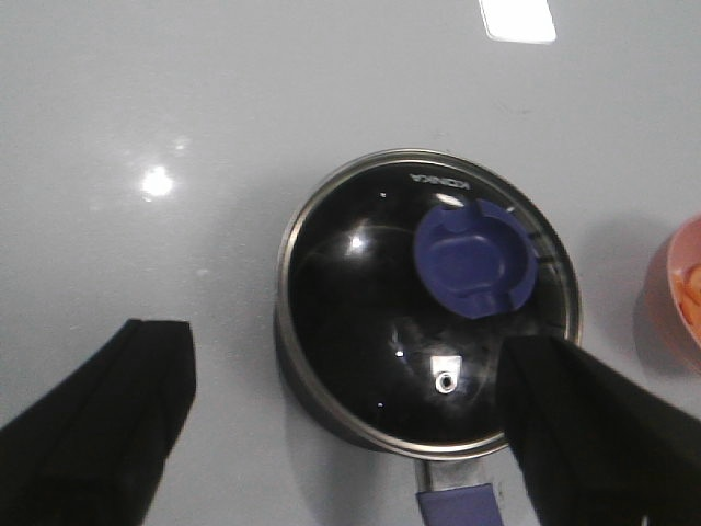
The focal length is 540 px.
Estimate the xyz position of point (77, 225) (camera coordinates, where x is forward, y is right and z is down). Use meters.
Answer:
(0.355, -0.180, -0.009)

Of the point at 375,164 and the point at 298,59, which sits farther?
the point at 298,59

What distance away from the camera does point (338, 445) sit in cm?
34.0

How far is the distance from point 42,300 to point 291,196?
17.5 centimetres

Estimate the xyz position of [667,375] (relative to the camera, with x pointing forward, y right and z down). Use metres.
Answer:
(0.410, 0.239, 0.103)

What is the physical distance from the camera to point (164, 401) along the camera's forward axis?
0.090 metres

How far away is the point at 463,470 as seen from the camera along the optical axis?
0.901 ft

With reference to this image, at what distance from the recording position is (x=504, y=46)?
1.689 feet

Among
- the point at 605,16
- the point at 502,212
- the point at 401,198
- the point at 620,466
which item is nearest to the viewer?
the point at 620,466

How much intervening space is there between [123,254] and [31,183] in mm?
78

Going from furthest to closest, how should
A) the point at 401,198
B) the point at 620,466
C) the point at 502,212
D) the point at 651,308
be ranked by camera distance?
1. the point at 651,308
2. the point at 401,198
3. the point at 502,212
4. the point at 620,466

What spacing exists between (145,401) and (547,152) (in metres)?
0.451

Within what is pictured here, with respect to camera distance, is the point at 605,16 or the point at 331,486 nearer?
the point at 331,486

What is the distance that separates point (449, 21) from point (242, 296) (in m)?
0.331

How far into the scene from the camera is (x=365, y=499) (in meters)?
0.330

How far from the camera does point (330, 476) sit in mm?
331

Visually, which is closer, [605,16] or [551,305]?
[551,305]

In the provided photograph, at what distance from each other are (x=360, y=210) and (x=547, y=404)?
0.220 m

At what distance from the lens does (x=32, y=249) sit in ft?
1.126

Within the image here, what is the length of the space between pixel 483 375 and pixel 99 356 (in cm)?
21.9

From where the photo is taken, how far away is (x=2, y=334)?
0.321m

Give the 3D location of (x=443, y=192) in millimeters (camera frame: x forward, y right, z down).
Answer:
(316, 54, -27)

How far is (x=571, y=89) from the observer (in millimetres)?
513
